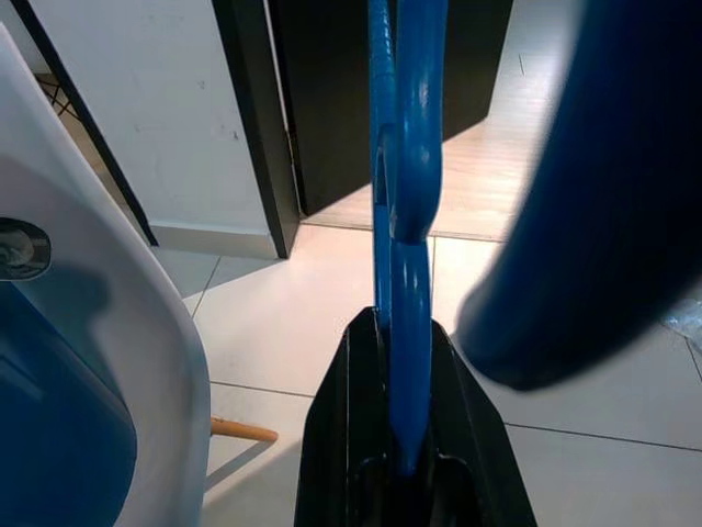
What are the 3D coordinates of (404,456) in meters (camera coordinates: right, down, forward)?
(0.008, 0.029, 0.066)

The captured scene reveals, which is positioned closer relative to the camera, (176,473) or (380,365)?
(380,365)

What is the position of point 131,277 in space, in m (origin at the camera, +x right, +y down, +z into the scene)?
(-0.203, 0.017, 0.409)

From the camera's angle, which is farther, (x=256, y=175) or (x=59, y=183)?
(x=256, y=175)

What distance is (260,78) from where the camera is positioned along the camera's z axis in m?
0.875

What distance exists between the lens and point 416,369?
6.4 cm

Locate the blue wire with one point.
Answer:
[404,220]

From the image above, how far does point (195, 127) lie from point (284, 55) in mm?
235

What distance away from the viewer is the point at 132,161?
101.5 cm

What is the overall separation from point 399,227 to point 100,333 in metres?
0.432

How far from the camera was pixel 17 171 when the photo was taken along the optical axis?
34.9 centimetres

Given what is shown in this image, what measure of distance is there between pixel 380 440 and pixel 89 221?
384mm

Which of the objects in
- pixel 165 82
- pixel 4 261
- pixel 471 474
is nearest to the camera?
pixel 471 474

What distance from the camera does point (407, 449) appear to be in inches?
2.59

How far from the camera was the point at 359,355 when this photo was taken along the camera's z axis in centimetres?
8.1

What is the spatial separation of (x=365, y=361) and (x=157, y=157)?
104.2 centimetres

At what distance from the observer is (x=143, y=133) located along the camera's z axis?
94.4 cm

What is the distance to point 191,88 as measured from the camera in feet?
2.750
